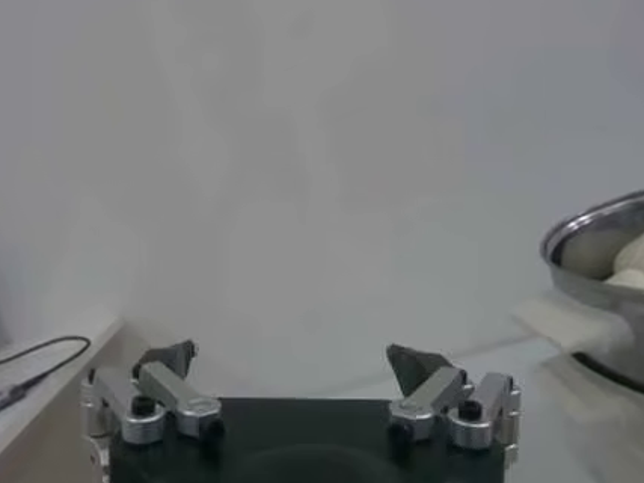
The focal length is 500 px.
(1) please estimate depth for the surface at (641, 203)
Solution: 51.4cm
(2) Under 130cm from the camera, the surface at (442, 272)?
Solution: Yes
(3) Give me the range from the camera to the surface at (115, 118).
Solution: 68.0cm
